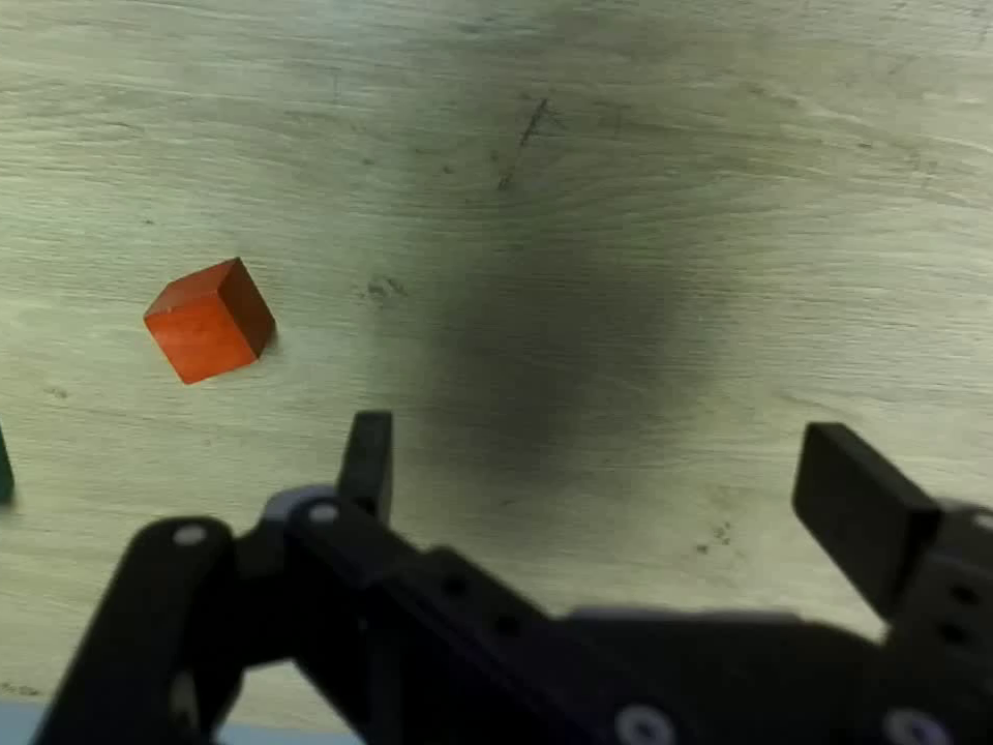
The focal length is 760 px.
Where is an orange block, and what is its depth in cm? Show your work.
Position in the image: (209, 319)
Edge pixels: (161, 349), (259, 295)
Apparent span = √((259 − 161)² + (349 − 295)²) = 112 px
Real span ≈ 5.2 cm
Distance from the camera = focal length × real span / apparent span = 760 × 5.2 / 112 = 35.3 cm
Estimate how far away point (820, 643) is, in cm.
9.2
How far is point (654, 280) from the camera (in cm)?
36.9
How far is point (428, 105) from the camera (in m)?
0.328
